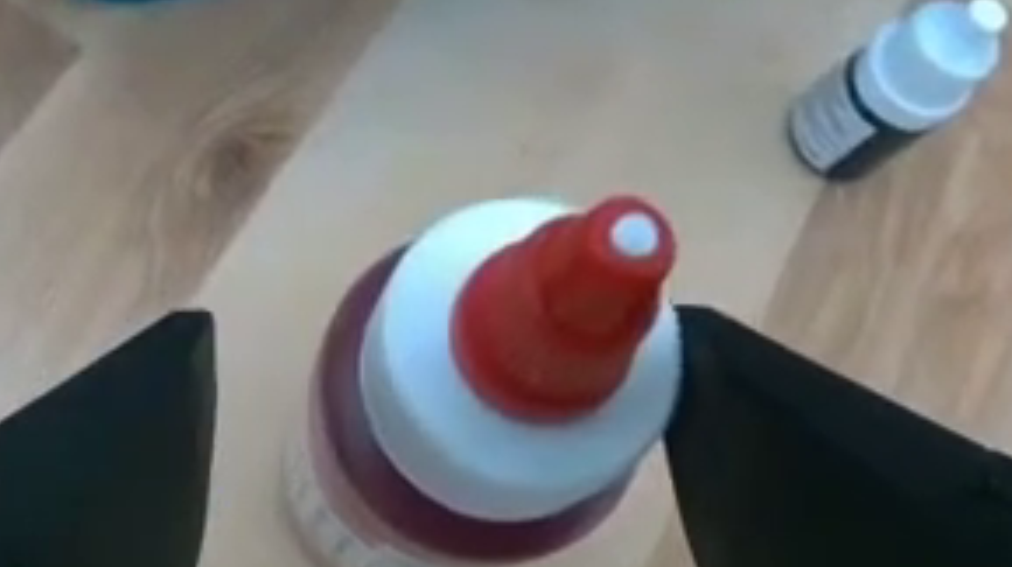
- If the white cap at 933,57 were in the middle of the frame, which direction, right or left, would the camera turn to put the red-capped food coloring bottle at 495,379 there instead?
a. left
b. right
- a
- From the camera, which is not to the right of the other, the white cap at 933,57 or the red-capped food coloring bottle at 495,379?
a. the red-capped food coloring bottle
b. the white cap
- a
- Working up from the photo's lower edge, would the red-capped food coloring bottle at 495,379 be met sooner than the white cap at 933,57?
a. no
b. yes
- b
- If the items were listed from top to bottom as they appear in the image, would the white cap at 933,57 come before the red-capped food coloring bottle at 495,379?
a. yes
b. no
- a
